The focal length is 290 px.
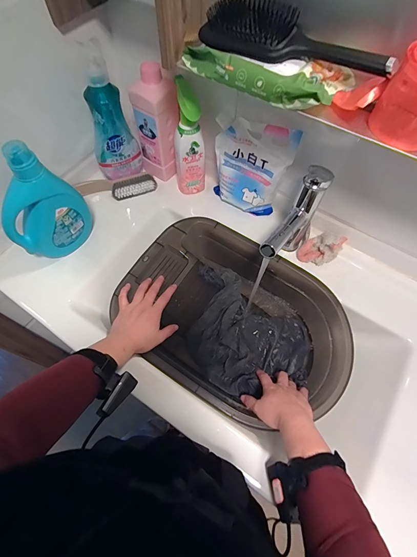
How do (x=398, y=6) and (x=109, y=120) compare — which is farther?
(x=109, y=120)

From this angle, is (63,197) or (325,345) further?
(325,345)

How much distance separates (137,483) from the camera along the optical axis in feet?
0.765

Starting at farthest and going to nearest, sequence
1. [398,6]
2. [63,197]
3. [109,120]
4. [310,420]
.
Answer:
[109,120]
[63,197]
[310,420]
[398,6]

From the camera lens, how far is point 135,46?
2.072 feet

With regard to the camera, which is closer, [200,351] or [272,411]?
[272,411]

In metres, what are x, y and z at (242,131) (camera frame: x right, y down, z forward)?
(0.065, -0.280, 0.555)

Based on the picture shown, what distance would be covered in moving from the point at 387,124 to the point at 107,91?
1.583 feet

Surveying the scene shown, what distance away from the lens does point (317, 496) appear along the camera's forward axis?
34.1 cm

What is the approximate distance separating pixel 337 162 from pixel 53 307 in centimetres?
70.4

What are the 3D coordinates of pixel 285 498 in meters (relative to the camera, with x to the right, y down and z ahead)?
(0.104, 0.300, 0.396)

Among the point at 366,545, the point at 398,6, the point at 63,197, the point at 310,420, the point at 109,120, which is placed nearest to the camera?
the point at 366,545

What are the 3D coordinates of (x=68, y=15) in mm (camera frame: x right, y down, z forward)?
(-239, -450, 498)

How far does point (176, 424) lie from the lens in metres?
0.491

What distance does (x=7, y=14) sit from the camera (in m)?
0.459

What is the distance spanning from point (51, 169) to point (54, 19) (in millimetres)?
264

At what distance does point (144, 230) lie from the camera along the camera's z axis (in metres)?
0.678

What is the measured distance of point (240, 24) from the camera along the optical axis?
39.5 cm

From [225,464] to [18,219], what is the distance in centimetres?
51.3

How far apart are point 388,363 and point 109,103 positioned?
73.6cm

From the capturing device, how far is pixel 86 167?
0.700m

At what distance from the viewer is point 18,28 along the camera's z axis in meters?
0.485

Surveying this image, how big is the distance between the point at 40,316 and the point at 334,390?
65.6 centimetres
